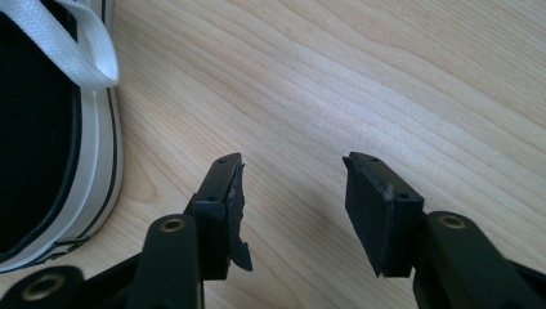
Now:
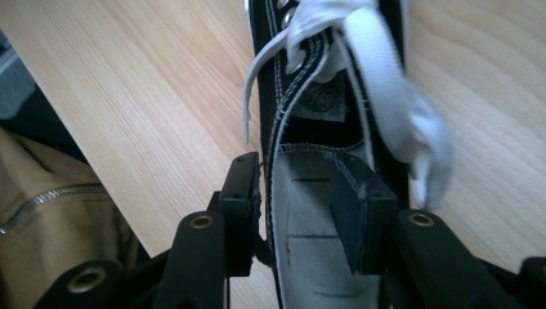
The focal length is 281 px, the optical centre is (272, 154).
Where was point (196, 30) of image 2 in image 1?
out of view
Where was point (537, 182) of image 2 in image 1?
[262, 60]
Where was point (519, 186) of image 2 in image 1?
[246, 67]
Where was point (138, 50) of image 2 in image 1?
out of view
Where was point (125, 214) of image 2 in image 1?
out of view
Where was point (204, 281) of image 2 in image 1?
on the gripper
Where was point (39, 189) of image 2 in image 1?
out of view
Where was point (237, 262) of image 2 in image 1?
on the gripper
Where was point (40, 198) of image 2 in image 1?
out of view
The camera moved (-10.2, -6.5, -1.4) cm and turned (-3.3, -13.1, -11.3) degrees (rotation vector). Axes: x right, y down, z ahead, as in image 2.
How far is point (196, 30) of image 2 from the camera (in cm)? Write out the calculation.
In image 1: out of view, so can't triangulate
Depth by eye ≈ 20.2 cm
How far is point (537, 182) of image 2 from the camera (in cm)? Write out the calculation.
In image 1: (262, 60)
Lens distortion: small
With the camera's turn undone = (262, 60) rotated by (3.3, 13.1, 11.3) degrees = (348, 45)
Parallax in x = 348 - 537 = -189 px
Pixels from centre = 348 - 272 = 76 px
Depth = (focal length × move right - pixels from centre × move ahead) / parallax = (281 × (-10.2) - 76 × (-1.4)) / (-189) = (-2866.2 - (-106.4)) / (-189) = -2759.8 / (-189) = 14.6 cm
